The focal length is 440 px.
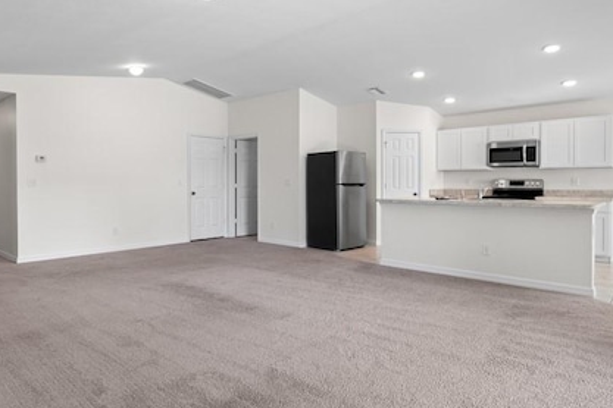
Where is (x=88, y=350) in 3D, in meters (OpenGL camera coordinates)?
(-1.45, -0.97, -2.88)

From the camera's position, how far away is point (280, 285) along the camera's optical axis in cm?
470

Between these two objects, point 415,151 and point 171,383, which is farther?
point 415,151

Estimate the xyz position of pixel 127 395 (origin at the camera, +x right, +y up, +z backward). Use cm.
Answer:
(-94, -100, -229)

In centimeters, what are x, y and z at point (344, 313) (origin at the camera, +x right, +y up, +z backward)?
(31, -92, -375)

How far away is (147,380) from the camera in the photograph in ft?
8.06

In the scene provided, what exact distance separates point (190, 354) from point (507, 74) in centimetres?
516

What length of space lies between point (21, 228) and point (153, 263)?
1.89m

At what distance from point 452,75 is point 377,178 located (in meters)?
2.11

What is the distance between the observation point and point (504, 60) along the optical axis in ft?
17.4

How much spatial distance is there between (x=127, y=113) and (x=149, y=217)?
5.69ft

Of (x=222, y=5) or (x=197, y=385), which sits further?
(x=222, y=5)

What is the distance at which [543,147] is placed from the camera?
269 inches

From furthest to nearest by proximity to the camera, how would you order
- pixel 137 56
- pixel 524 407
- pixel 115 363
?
1. pixel 137 56
2. pixel 115 363
3. pixel 524 407

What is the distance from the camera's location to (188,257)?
630 cm

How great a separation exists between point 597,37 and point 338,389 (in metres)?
4.40

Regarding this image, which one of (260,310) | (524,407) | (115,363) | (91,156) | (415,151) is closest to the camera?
(524,407)

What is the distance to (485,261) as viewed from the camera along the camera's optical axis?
500 centimetres

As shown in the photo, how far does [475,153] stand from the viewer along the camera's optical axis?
24.8 feet

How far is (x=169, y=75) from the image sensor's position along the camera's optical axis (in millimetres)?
6661

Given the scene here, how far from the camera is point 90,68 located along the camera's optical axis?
5771mm

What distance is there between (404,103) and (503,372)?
5577mm

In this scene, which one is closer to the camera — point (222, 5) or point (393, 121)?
point (222, 5)
